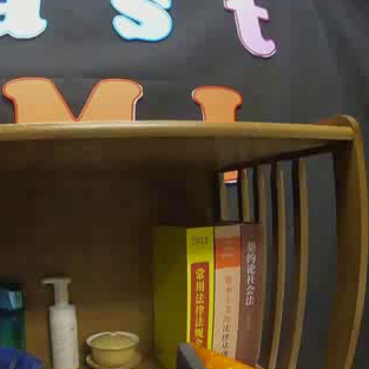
In this picture, how far from the camera is point x=230, y=8? Answer in a sentence.
Answer:
Point x=230, y=8 is at a depth of 131.0 cm.
Say the depth of point x=209, y=260. Answer in a sentence.
Answer:
From where the picture was taken, point x=209, y=260 is about 52.5 cm away.
What's the camera's distance to point x=226, y=278? Answer in a sentence.
Answer:
Point x=226, y=278 is at a depth of 53.0 cm.
For point x=210, y=21 and point x=340, y=366, how much farther from the camera is the first? Answer in a sentence.
Answer:
The extra depth of point x=210, y=21 over point x=340, y=366 is 90.5 cm.
Determine whether point x=248, y=196 is positioned farther from the camera than point x=104, y=111. Reply YES or NO.
Answer:
NO
